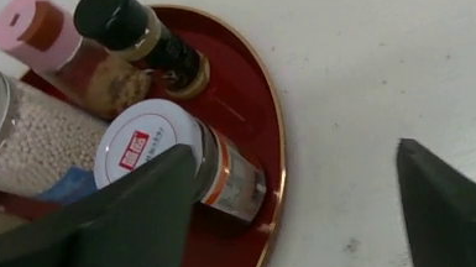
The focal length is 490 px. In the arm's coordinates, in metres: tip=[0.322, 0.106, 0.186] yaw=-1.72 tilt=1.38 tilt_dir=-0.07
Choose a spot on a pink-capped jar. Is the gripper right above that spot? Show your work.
Pink-capped jar: pixel (35, 32)
Where the gripper would land: (407, 245)
Gap right in the picture ≈ -0.203 m
Gap up in the picture ≈ 0.128 m
Picture right, in the arm's axes = (cos(yaw), sin(yaw)) = (cos(-1.72), sin(-1.72)) = (-0.149, -0.989)
Picture up, in the arm's axes = (-sin(yaw), cos(yaw)) = (0.989, -0.149)
Move = gap right · picture right + gap up · picture up = -0.203 · (-0.149, -0.989) + 0.128 · (0.989, -0.149) = (0.157, 0.182) m
Goal = tip + move = (0.322, 0.106) + (0.157, 0.182) = (0.479, 0.288) m
Distance to move = √(0.157² + 0.182²) = 0.240 m
Lined up (within 0.02 m)? 0.240 ≥ 0.02, so no
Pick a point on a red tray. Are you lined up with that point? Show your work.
Red tray: pixel (225, 257)
Where the gripper would land: (407, 245)
Gap right in the picture ≈ -0.116 m
Gap up in the picture ≈ 0.000 m
Picture right, in the arm's axes = (cos(yaw), sin(yaw)) = (cos(-1.72), sin(-1.72)) = (-0.149, -0.989)
Picture up, in the arm's axes = (-sin(yaw), cos(yaw)) = (0.989, -0.149)
Move = gap right · picture right + gap up · picture up = -0.116 · (-0.149, -0.989) + 0.000 · (0.989, -0.149) = (0.017, 0.115) m
Goal = tip + move = (0.322, 0.106) + (0.017, 0.115) = (0.339, 0.221) m
Distance to move = √(0.017² + 0.115²) = 0.116 m
Lined up (within 0.02 m)? 0.116 ≥ 0.02, so no
